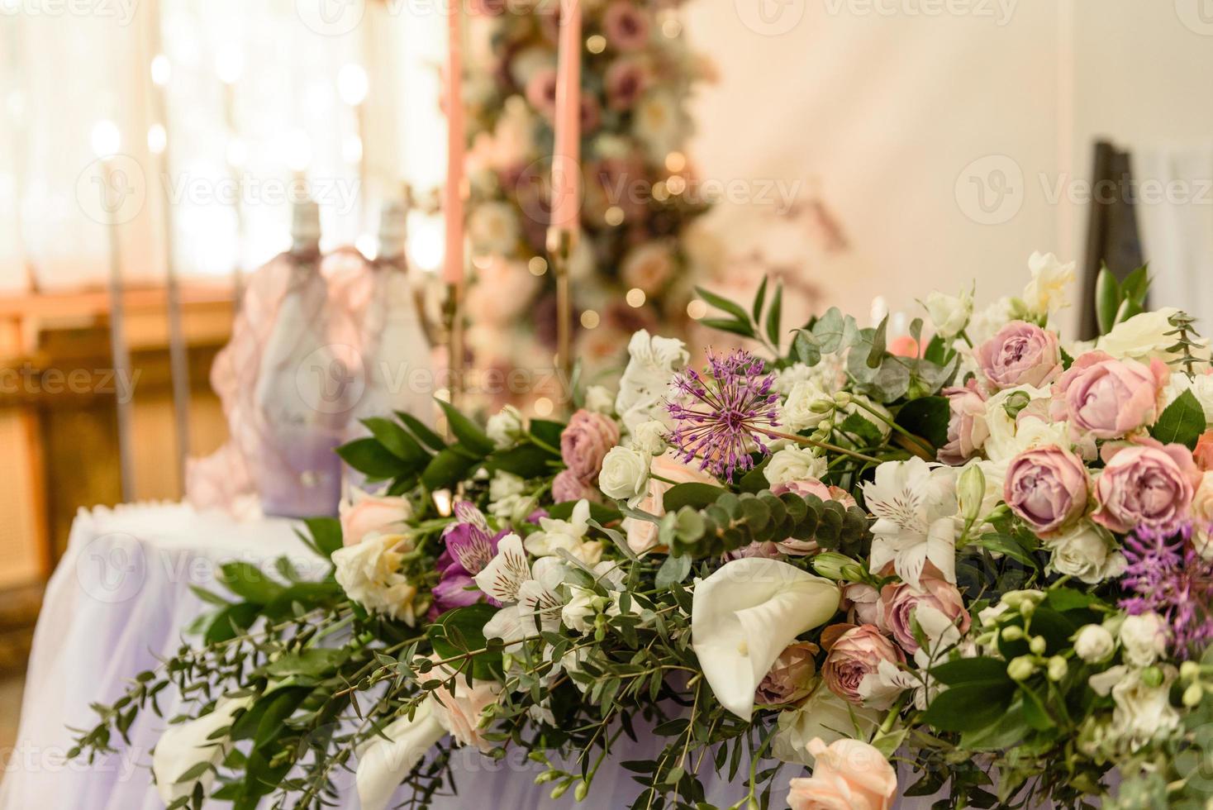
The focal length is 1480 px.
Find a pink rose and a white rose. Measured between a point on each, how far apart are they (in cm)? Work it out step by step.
Pink rose: pixel (1109, 394), depth ≈ 78.0 cm
White rose: pixel (378, 575), depth ≈ 100.4 cm
Difference in the image plane ≈ 43.7 cm
Depth difference = 100.4 - 78.0 = 22.4 cm
Straight-line distance = sqrt(difference in the image plane^2 + depth difference^2) = sqrt(43.7^2 + 22.4^2) = 49.1 cm
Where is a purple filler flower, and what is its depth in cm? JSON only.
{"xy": [723, 412], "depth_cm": 86.2}
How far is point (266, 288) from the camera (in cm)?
147.8
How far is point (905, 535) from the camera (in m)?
0.80
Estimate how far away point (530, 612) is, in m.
0.86
